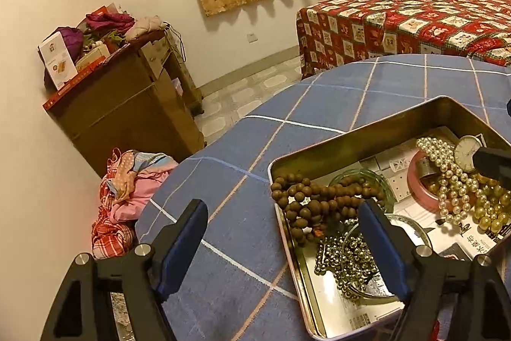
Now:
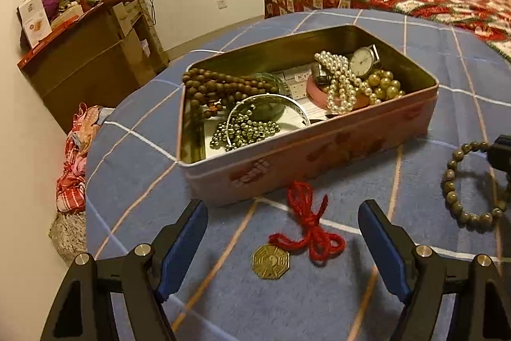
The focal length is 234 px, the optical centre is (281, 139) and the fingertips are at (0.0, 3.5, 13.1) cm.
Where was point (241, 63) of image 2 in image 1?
[330, 153]
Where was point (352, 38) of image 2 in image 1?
[446, 109]
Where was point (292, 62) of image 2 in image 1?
[383, 144]
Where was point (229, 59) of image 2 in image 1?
[317, 152]
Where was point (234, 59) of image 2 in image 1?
[322, 151]
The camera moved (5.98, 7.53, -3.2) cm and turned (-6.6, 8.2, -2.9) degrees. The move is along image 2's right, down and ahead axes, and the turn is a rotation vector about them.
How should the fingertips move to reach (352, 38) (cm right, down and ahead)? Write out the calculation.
Same point in image 1: (446, 109)
Lens distortion: too large to triangulate
Depth by eye ≈ 25.3 cm
Right of the camera ≈ 8.5 cm
Down from the camera ≈ -12.2 cm
Offset = (right, down, depth) − fingertips = (8.5, -12.2, 25.3) − (0.0, 3.5, 13.1) = (8.5, -15.7, 12.2) cm
Between the fingers? no
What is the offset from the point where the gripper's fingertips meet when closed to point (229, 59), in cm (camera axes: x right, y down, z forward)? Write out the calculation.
Same point in image 1: (317, 152)
Lens distortion: too large to triangulate
Depth by eye ≈ 24.0 cm
Right of the camera ≈ -5.7 cm
Down from the camera ≈ -8.7 cm
Offset = (right, down, depth) − fingertips = (-5.7, -8.7, 24.0) − (0.0, 3.5, 13.1) = (-5.7, -12.2, 10.9) cm
Between the fingers? no
